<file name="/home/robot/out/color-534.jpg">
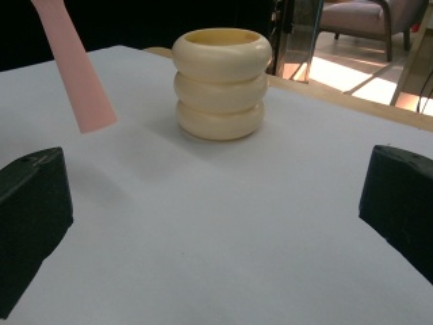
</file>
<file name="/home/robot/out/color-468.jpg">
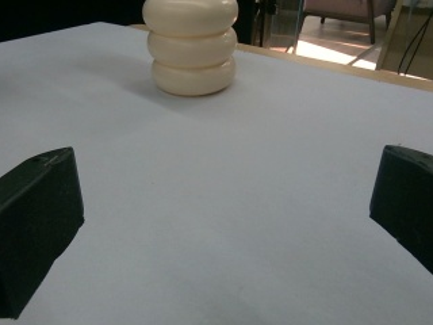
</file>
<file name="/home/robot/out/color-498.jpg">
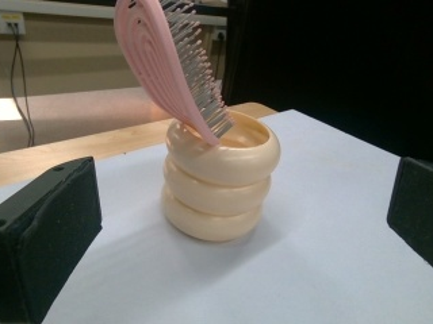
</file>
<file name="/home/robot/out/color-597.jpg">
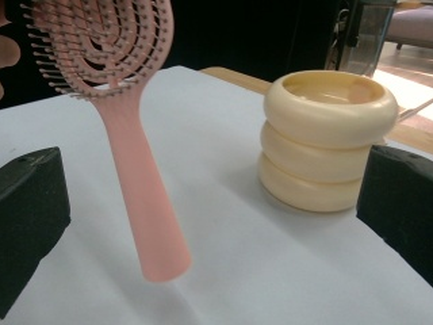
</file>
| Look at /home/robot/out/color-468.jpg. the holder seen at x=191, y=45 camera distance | 0.303 m |
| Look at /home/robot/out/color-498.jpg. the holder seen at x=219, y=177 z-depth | 0.234 m |
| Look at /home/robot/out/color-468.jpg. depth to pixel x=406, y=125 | 0.283 m |
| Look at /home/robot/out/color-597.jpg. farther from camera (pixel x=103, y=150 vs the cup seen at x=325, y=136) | pixel x=103, y=150 |
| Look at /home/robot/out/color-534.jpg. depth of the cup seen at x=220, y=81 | 0.286 m |
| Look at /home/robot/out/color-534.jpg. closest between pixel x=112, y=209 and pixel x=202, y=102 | pixel x=112, y=209 |
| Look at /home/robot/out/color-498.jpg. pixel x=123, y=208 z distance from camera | 0.298 m |
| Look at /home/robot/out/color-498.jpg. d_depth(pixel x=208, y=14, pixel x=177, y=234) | 1.045 m |
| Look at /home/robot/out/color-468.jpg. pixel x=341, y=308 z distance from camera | 0.143 m |
